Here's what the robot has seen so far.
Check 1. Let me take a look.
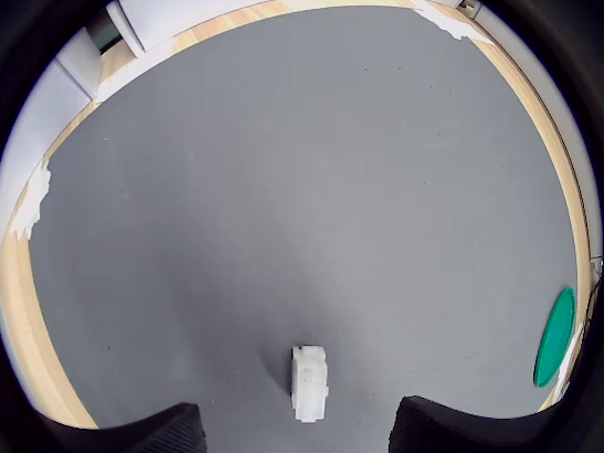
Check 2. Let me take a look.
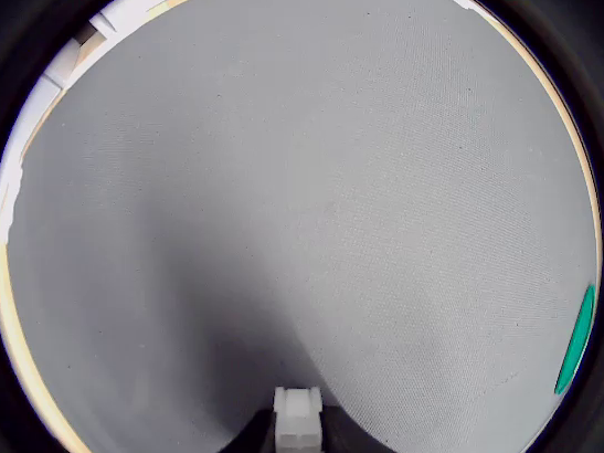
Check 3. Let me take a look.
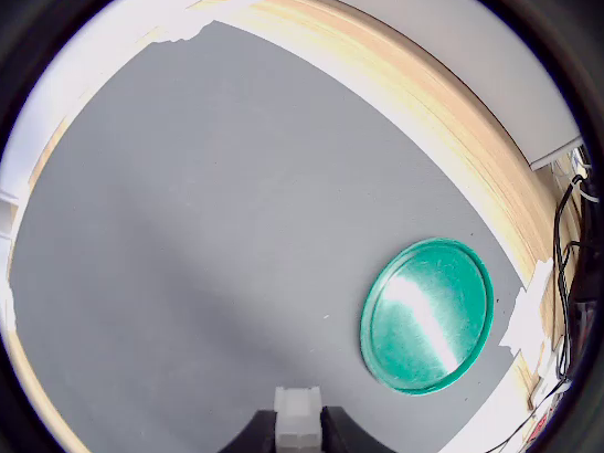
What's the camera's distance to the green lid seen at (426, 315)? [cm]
14.6cm.
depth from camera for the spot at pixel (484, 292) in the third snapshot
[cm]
14.8cm.
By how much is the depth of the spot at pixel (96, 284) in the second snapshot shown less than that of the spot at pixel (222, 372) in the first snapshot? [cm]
3.6cm.
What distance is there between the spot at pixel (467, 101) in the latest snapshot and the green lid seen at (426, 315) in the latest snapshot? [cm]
16.1cm.
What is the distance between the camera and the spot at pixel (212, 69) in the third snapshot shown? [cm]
17.2cm.
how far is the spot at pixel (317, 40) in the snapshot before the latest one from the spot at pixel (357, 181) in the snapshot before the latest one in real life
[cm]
5.4cm.
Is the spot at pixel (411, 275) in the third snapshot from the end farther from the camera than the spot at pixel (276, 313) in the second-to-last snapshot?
Yes.
